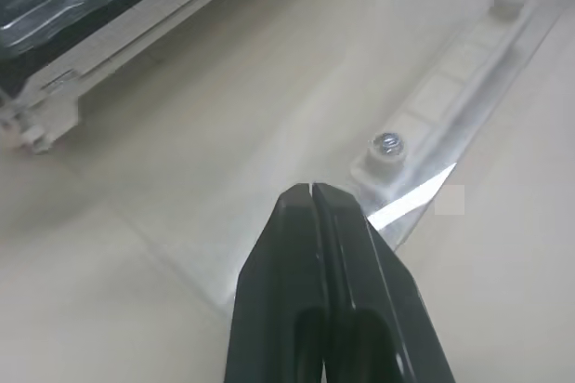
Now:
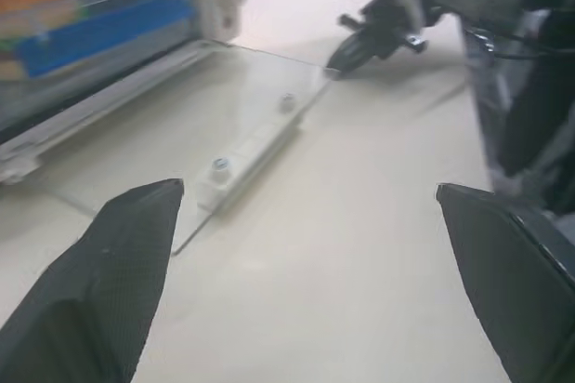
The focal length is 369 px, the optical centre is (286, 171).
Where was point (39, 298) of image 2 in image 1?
on the gripper
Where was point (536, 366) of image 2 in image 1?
on the gripper
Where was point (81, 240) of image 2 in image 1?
on the gripper
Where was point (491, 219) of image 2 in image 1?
on the gripper
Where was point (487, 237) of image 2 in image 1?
on the gripper
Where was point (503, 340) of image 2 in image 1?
on the gripper
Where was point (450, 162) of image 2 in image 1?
out of view
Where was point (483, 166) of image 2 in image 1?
out of view
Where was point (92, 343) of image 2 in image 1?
on the gripper
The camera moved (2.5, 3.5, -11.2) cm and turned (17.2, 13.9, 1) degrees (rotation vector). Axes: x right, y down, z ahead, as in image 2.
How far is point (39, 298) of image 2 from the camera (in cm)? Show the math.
Same point in image 1: it moves with the camera, so can't triangulate
Depth ≈ 5.6 cm
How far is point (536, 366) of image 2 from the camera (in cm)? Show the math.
Same point in image 1: it moves with the camera, so can't triangulate
Depth ≈ 6.4 cm
